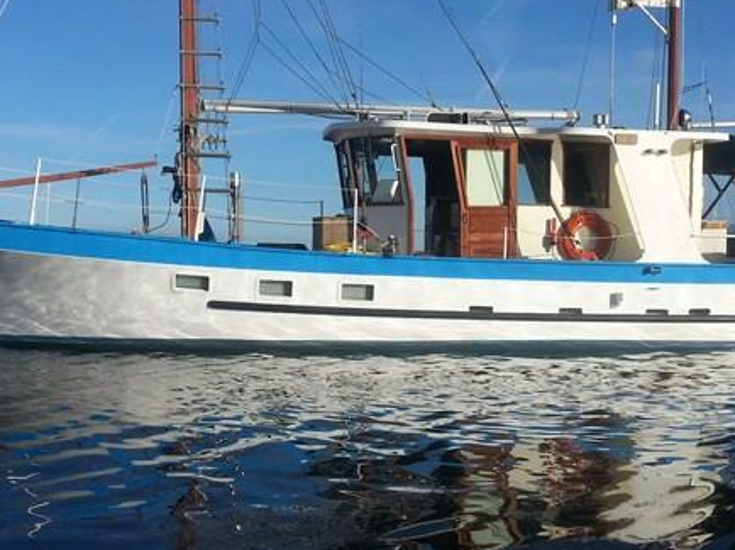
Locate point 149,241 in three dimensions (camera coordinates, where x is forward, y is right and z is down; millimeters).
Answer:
(15493, -3807, -597)

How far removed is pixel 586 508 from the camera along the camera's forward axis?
6.75 meters

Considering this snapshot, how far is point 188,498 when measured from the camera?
7102 mm

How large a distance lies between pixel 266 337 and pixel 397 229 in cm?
373

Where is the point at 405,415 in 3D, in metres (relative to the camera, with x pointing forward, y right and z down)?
(10.61, 0.47, 1.72)

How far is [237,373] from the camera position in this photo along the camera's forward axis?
1392 centimetres

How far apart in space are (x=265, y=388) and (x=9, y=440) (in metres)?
3.93

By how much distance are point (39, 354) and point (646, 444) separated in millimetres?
11087

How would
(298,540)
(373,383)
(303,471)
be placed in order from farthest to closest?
(373,383), (303,471), (298,540)

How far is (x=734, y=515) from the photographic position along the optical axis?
6601mm

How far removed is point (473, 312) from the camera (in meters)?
16.6

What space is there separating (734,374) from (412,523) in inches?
385

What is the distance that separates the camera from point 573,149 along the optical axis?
18108 millimetres

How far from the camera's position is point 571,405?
37.2 feet

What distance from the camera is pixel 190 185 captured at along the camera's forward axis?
58.7 ft

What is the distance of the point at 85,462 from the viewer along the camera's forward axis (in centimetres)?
835

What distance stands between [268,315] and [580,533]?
413 inches

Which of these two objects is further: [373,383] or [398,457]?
[373,383]

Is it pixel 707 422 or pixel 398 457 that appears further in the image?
pixel 707 422

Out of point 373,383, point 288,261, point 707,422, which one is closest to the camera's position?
point 707,422

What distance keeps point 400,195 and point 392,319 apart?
296cm

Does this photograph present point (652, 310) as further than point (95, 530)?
Yes

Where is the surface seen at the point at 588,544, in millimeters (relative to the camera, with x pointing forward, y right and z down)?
(5950, 1537, 1870)
